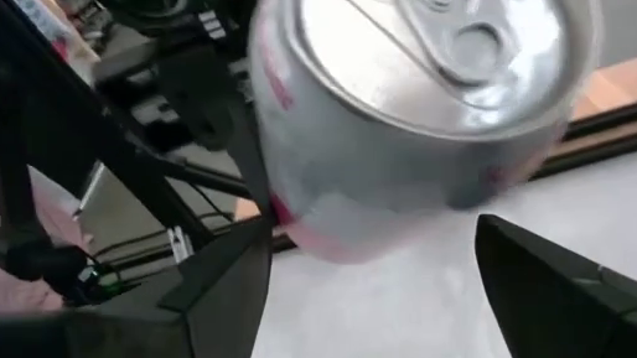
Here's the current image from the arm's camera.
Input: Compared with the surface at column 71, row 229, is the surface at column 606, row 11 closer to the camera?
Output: yes
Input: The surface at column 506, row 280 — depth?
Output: approx. 9.0 centimetres
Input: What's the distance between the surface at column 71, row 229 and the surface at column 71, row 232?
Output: approx. 1.7 centimetres
